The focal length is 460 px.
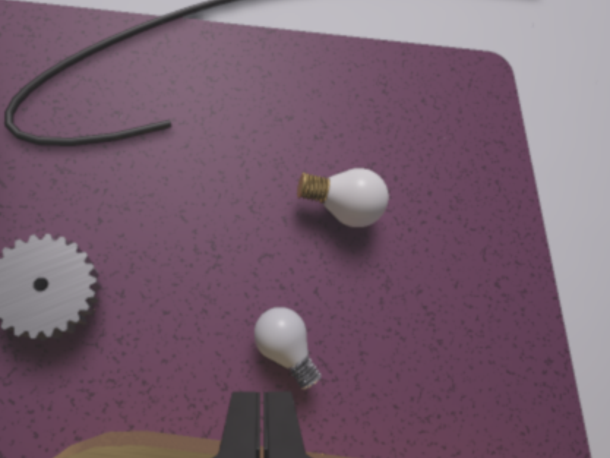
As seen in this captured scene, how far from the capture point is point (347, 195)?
0.233 m

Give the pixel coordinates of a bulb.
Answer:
(285,344)

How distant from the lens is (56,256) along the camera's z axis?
7.55 inches

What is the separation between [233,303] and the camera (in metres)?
0.228

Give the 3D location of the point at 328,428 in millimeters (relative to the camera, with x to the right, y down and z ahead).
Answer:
(10, 97, 224)

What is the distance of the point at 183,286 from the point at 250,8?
0.177 metres

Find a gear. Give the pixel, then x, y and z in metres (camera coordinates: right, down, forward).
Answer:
(31, 277), at (-0.119, 0.021, 0.187)

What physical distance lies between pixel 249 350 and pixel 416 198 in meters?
0.131

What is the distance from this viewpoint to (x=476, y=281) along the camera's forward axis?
0.271m

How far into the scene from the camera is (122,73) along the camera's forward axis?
0.245 meters

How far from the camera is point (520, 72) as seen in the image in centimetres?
32.9

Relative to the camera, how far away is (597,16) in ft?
1.201

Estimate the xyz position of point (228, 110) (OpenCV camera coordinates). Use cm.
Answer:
(-4.5, -6.7, 25.8)

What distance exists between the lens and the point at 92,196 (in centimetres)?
22.2
